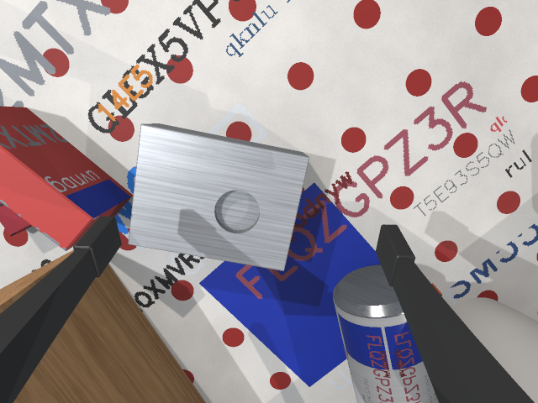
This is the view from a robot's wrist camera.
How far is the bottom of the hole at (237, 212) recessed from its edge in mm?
5 millimetres.

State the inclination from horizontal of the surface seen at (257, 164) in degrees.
0°.

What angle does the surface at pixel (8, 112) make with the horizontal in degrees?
90°.

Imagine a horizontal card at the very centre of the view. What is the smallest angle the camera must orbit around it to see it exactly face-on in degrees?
14°.

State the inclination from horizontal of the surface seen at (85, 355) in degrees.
90°.

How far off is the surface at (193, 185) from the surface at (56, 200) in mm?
62 millimetres.

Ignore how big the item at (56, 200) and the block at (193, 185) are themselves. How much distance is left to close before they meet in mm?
10 millimetres.

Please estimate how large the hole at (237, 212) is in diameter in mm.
24 millimetres.

